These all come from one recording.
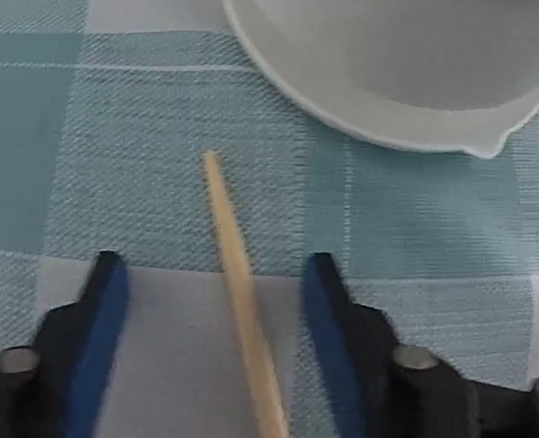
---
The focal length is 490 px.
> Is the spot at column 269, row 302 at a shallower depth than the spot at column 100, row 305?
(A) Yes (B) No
B
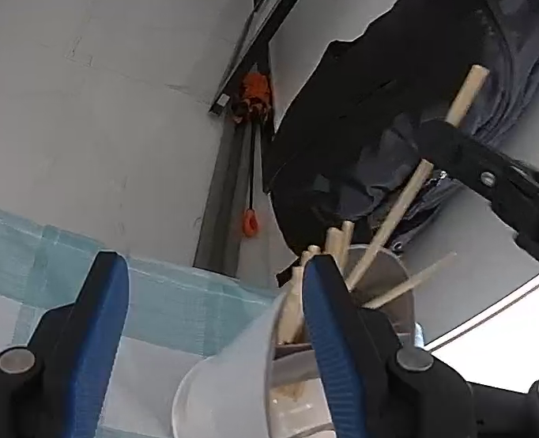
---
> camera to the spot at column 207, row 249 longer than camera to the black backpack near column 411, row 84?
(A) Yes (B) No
A
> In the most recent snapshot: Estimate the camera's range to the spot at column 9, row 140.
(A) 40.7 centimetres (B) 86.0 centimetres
B
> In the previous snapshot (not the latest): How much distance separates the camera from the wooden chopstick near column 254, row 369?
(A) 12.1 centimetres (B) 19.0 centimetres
A
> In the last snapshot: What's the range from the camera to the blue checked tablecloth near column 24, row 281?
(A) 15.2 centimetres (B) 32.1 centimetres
B
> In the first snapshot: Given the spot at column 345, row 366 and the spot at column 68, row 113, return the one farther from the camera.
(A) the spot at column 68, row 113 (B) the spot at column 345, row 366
A
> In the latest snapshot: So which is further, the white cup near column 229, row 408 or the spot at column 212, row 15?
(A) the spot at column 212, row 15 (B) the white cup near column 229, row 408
A
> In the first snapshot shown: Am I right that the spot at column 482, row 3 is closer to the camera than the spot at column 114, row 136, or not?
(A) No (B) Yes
B
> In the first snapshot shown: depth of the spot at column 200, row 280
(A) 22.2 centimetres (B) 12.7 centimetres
B
